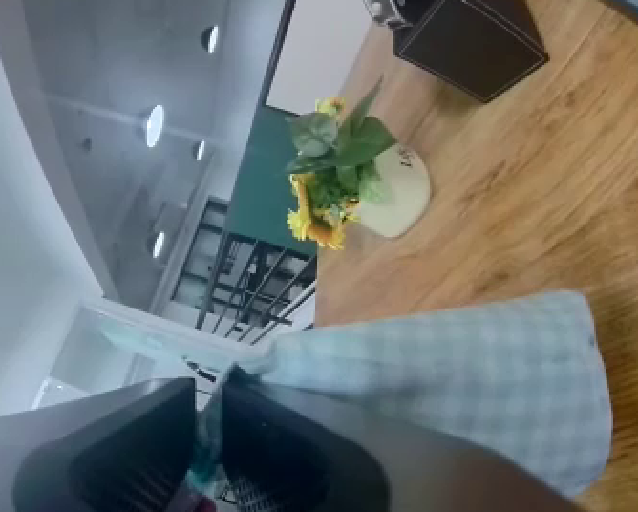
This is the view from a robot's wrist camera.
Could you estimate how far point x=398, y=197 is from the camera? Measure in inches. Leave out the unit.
13.7
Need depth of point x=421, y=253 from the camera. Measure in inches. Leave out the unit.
13.9
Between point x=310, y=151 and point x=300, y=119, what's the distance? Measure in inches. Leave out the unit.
1.9
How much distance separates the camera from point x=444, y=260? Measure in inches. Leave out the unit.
12.5
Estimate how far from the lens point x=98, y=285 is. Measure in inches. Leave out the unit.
94.8
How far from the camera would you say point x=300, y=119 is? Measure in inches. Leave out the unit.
13.5
